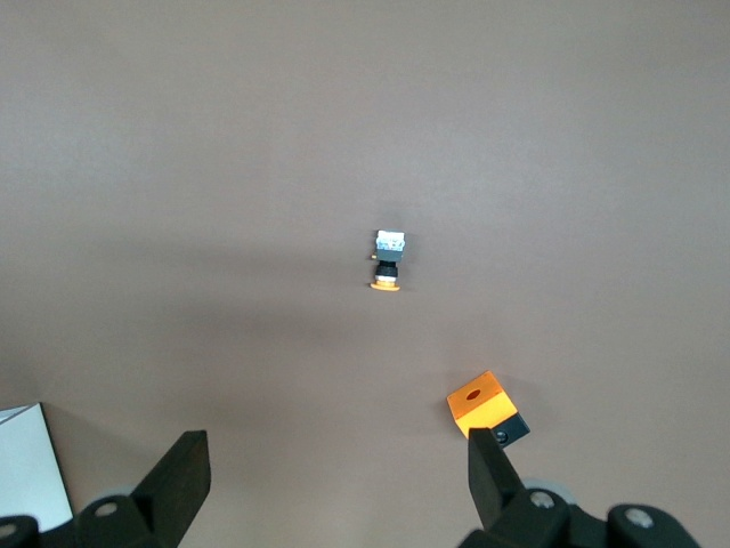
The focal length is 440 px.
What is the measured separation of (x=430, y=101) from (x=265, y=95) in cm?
21.3

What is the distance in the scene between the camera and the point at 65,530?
10.7 centimetres

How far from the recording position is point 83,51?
1.862 ft

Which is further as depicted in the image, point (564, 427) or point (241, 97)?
point (564, 427)

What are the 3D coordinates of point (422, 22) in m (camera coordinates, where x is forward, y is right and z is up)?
(0.550, 0.069, 0.318)

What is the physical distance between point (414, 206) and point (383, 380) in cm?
24.5

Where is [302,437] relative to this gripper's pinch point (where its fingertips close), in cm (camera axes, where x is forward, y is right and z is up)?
(47.2, -8.3, -17.4)

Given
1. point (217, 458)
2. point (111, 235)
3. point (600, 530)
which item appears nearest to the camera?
point (600, 530)

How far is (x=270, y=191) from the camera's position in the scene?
587 millimetres

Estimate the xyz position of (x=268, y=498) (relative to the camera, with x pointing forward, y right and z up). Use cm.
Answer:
(65.1, -14.7, -33.0)

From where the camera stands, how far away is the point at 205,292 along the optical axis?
23.99 inches

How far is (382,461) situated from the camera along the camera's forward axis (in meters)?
0.64

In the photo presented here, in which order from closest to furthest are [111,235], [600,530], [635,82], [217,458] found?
[600,530]
[635,82]
[111,235]
[217,458]

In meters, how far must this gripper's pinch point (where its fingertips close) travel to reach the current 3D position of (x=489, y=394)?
0.43

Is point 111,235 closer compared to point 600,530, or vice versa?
point 600,530

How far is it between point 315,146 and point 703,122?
0.50 m

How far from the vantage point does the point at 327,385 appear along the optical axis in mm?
623

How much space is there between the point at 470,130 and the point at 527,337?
28.7cm

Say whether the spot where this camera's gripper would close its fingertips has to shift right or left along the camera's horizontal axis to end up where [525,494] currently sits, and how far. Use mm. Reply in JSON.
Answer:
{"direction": "right", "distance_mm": 49}

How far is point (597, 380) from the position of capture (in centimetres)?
61.0

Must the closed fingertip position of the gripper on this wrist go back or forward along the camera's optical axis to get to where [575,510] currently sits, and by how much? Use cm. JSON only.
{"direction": "back", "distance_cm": 5.3}

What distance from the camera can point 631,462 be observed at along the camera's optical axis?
2.051 ft

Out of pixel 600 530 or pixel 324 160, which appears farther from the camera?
pixel 324 160

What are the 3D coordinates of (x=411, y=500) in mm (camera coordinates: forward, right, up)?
(644, 64, -330)

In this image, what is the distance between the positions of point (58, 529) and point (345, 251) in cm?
49.7

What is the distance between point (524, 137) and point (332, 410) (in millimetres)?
451

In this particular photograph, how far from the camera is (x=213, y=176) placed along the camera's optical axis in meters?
0.59
